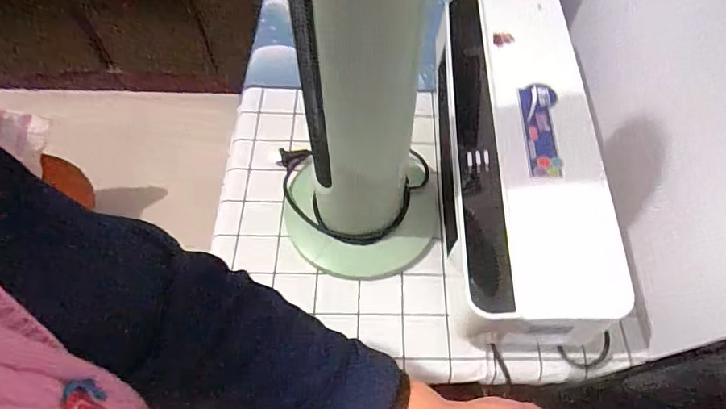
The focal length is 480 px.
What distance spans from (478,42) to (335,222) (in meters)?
0.386

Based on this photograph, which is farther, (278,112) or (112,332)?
(278,112)

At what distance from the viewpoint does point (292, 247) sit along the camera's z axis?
0.696 m

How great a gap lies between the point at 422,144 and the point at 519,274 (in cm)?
34.3

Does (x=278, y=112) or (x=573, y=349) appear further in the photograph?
(x=278, y=112)

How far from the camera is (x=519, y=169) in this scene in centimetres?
58.1

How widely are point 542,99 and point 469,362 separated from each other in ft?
1.190

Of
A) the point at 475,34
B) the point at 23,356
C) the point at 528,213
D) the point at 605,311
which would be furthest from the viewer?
the point at 475,34

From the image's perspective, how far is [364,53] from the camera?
0.523 meters

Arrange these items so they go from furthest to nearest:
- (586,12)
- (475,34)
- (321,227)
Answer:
(586,12) → (475,34) → (321,227)

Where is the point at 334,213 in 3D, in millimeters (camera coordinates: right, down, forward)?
(-35, 12, 642)

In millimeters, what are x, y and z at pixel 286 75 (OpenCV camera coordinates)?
(-132, -227, 860)

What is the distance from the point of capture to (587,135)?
0.612 metres

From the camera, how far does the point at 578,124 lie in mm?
621

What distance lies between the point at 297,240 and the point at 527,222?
32.1 cm

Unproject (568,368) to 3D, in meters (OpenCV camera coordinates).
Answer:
(0.267, 0.211, 0.601)

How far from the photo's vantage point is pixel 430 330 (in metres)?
0.632

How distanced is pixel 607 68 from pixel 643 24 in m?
0.087

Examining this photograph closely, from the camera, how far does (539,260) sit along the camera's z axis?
0.529 m

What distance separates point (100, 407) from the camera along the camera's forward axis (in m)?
0.241

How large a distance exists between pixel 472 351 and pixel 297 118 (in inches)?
18.31

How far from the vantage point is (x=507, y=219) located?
0.557 metres
